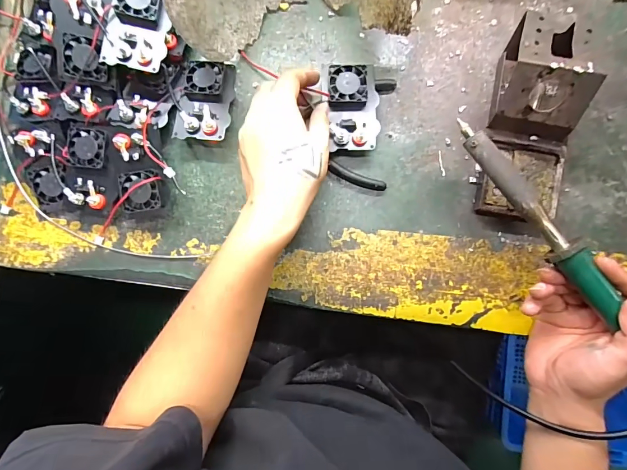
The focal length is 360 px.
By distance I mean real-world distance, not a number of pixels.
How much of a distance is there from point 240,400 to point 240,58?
36.1cm

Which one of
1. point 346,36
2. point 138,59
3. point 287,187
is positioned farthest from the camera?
point 346,36

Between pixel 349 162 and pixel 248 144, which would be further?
pixel 349 162

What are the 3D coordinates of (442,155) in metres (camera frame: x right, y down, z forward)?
(0.135, -0.083, 0.376)

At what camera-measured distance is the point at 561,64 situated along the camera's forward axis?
29.0 centimetres

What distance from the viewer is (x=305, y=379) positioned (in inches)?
16.06

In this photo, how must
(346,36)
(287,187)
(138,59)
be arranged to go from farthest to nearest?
(346,36)
(138,59)
(287,187)

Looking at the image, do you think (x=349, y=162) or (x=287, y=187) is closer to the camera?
(x=287, y=187)

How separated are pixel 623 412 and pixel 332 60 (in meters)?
0.420

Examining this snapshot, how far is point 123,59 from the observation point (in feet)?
1.170

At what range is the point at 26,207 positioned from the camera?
409 mm

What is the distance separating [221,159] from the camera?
0.397 m

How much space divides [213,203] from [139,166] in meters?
0.082

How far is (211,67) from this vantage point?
38.5cm

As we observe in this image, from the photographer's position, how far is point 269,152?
295 mm

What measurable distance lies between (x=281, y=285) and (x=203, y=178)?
14.6 cm

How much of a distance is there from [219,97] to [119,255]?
0.671 feet

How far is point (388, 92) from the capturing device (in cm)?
38.5

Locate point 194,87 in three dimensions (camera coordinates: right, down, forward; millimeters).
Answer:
(-125, -155, 378)

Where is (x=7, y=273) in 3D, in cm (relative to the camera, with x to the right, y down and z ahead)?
(-41.9, 5.3, 49.2)

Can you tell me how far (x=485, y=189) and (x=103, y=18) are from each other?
41.4 centimetres

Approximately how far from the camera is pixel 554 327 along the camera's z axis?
1.120 feet

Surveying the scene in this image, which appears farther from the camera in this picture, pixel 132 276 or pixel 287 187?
pixel 132 276
